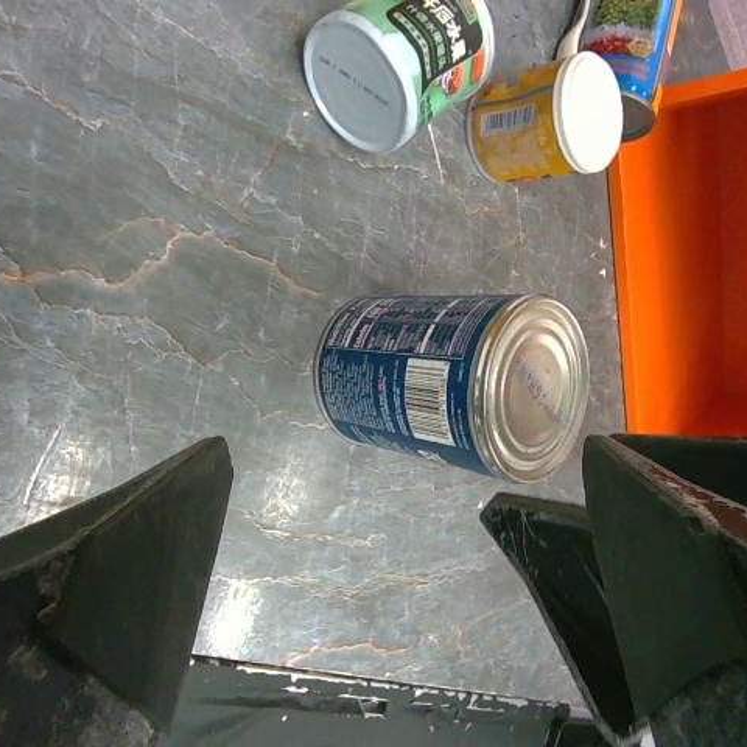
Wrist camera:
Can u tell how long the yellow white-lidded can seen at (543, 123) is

Approx. 9.2 centimetres.

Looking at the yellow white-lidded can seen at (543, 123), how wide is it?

Approx. 6.3 centimetres.

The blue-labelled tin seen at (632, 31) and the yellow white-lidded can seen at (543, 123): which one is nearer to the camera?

The yellow white-lidded can.

